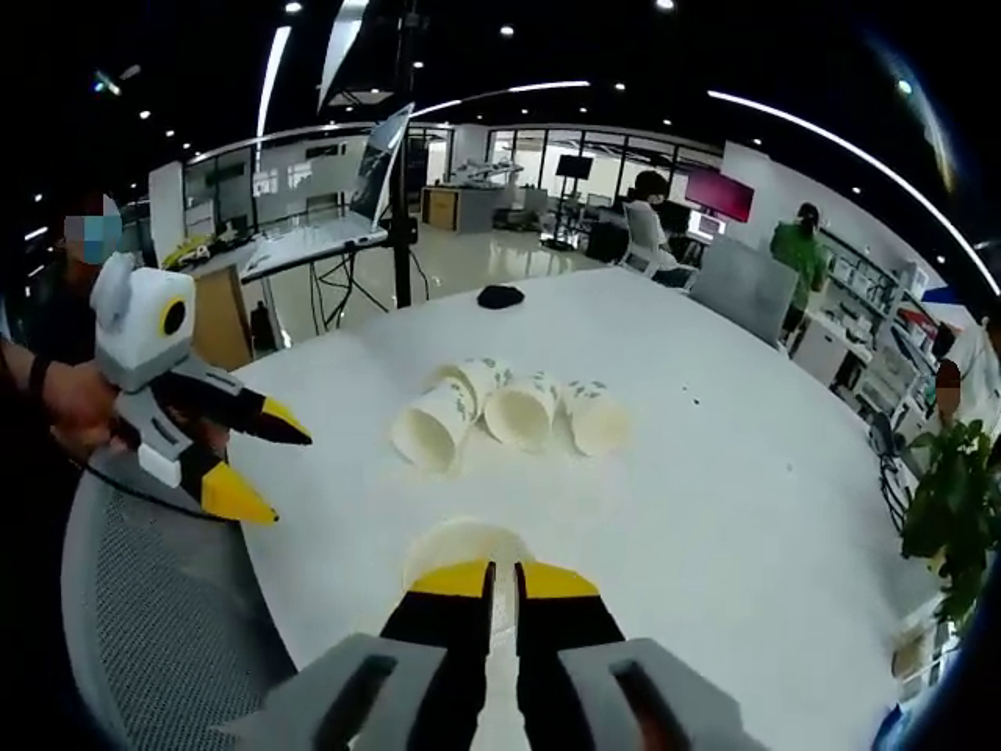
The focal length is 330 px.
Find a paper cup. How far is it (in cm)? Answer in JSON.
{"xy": [520, 410], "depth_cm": 33.8}
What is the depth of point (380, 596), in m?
0.22
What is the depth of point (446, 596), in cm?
7.8
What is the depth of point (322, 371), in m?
0.44
